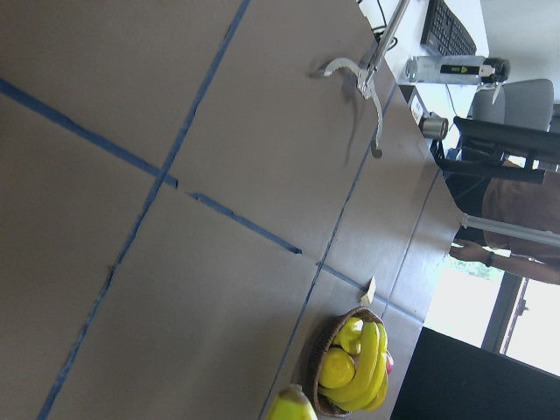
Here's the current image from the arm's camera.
Need the farther of the point at <352, 136> and the point at <420, 220> from the camera. Tell me briefly. Answer: The point at <420, 220> is more distant.
Please tell me the depth of the point at <21, 255> as seen from the camera. Give it in cm. Tell me briefly. Answer: I'd say 34.4 cm.
What distance separates the point at <387, 362> from the point at <257, 211>? Give it in cm. Tell me briefly. Answer: About 53.7 cm apart.
